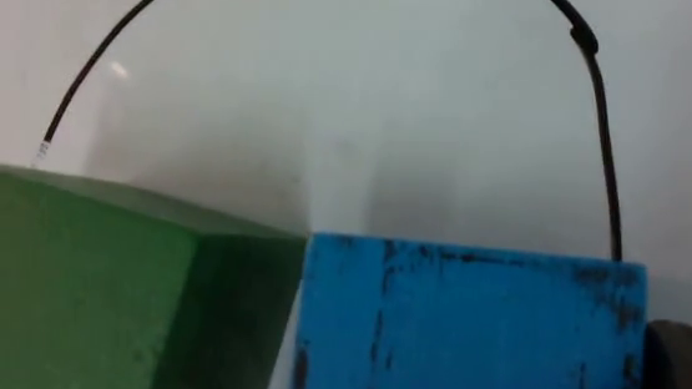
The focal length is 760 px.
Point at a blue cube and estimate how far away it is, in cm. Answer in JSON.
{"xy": [460, 348], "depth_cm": 10.4}
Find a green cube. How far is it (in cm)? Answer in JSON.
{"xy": [112, 311], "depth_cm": 12.1}
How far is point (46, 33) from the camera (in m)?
0.195
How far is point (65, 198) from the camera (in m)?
0.126
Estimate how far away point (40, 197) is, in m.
0.127
